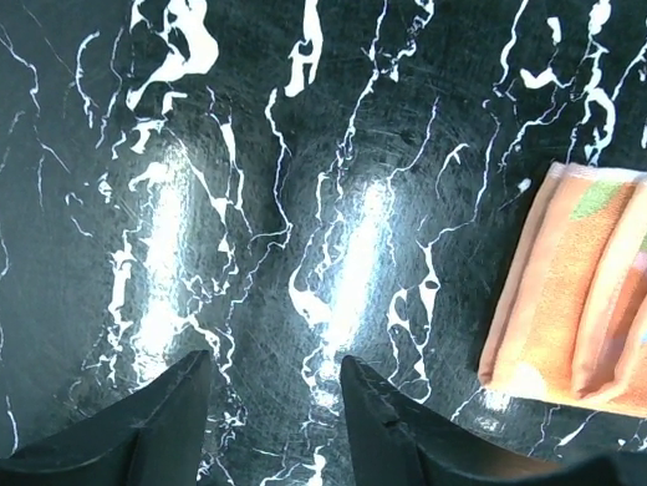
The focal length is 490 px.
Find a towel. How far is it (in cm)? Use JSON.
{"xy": [582, 335], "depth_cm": 25.7}
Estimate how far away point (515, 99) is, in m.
0.224
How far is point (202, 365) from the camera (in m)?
0.134
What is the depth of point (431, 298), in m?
0.256
